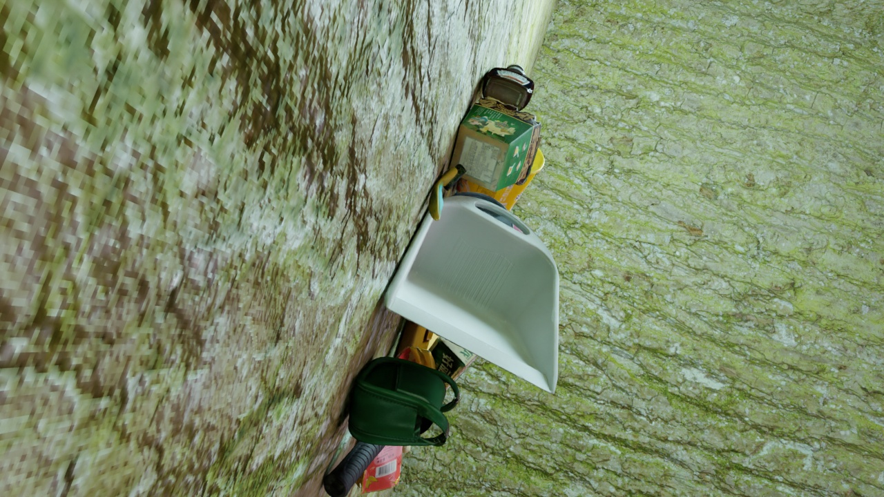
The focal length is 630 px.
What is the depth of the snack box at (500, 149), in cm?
93.7
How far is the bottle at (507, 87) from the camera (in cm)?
104.8
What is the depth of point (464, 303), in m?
0.738
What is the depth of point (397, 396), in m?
0.704
